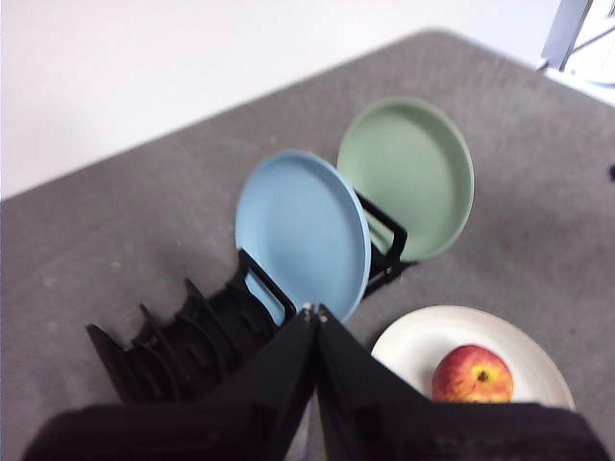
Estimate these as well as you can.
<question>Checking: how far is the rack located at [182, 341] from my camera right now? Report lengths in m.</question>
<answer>Close to 0.493 metres.</answer>
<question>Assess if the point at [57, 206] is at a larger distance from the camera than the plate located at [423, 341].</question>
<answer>yes</answer>
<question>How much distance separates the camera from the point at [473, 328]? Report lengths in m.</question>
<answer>Its depth is about 0.506 metres.</answer>
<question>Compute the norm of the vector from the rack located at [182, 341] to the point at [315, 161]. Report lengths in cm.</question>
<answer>About 25.2 centimetres, straight-line.</answer>
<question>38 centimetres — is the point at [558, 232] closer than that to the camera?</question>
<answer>no</answer>
